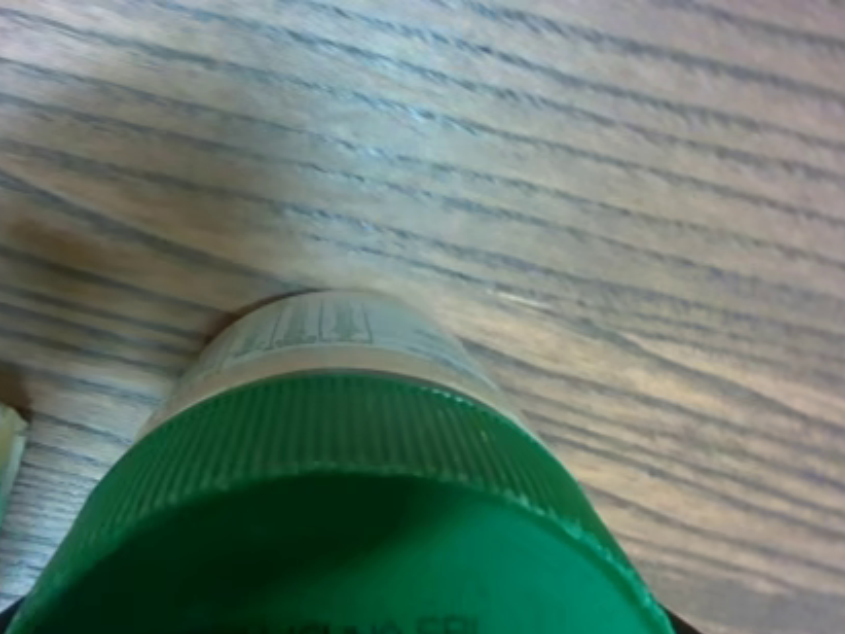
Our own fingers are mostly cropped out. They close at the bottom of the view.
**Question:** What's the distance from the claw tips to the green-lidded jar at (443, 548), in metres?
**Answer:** 0.045

